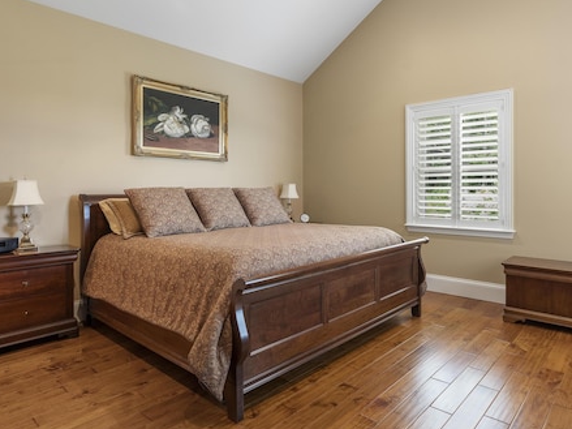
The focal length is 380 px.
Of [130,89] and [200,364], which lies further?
[130,89]

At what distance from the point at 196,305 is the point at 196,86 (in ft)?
9.30

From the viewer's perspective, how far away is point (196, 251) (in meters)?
2.42

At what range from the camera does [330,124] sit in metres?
5.11

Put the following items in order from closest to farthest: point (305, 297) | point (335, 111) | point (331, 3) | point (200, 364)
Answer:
1. point (200, 364)
2. point (305, 297)
3. point (331, 3)
4. point (335, 111)

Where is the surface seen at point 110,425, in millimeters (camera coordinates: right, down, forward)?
(-855, 1036, 2058)

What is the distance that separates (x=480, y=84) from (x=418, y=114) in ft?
2.34

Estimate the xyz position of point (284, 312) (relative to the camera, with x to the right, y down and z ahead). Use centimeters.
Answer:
(0, 56, 228)

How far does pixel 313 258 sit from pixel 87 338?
2.02 m

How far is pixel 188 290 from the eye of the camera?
2.31 m

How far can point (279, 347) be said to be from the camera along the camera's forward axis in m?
2.26

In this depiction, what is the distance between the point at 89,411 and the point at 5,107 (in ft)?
7.87

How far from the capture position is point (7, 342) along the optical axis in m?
2.96

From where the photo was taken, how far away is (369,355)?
2.73 m

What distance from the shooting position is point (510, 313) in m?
3.26

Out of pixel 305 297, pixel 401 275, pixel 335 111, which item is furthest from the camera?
pixel 335 111

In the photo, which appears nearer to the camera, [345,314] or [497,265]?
[345,314]

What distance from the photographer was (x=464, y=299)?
12.9 feet

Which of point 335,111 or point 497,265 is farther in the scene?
point 335,111

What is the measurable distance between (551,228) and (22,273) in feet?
14.5

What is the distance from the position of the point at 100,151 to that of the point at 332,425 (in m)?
3.05

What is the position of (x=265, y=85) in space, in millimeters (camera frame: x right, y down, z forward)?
(-256, -1691, 4972)

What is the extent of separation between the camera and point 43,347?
309cm
